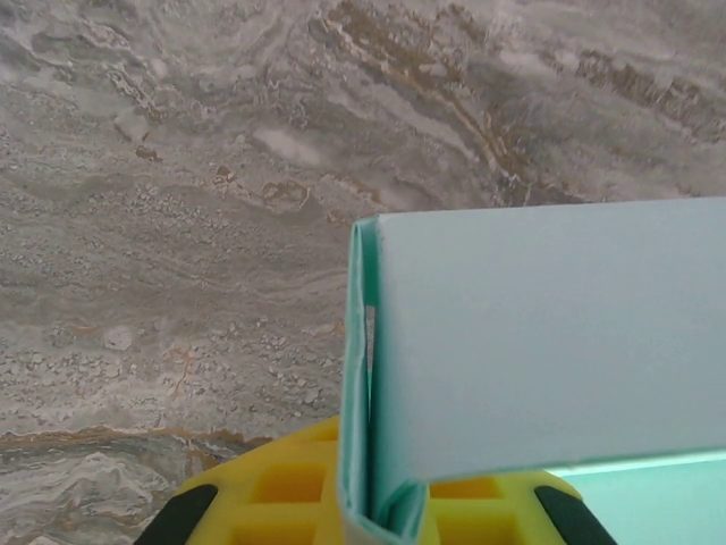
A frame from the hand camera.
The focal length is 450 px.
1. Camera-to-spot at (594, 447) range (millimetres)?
Approx. 60 millimetres.
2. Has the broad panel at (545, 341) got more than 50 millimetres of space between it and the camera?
Yep.
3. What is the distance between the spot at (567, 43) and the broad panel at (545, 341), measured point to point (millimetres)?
Approx. 278 millimetres.
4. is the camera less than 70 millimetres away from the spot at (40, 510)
Nope.
